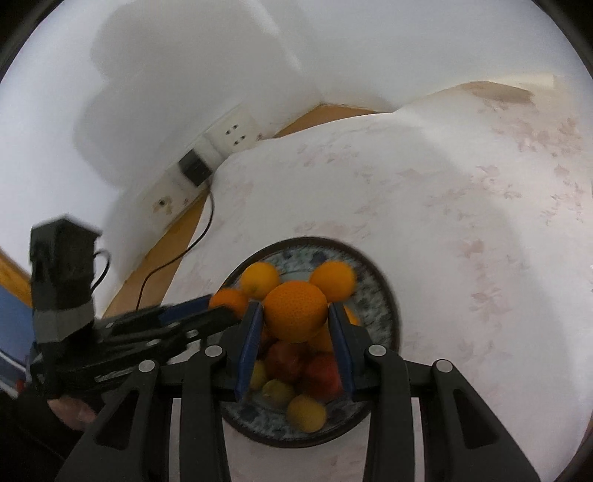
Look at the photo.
Depth reading at the large orange at 296,312? Answer in a sentence.

The camera is 11.2 cm from the large orange at 296,312.

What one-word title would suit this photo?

Fruit

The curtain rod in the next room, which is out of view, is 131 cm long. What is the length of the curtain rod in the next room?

The curtain rod is 131 cm long.

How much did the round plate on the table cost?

Can't tell from the photo.

check: width of the large orange at 296,312 < 2 cm?

nope

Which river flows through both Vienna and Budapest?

The Danube

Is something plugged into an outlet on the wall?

Yes, a black plug.

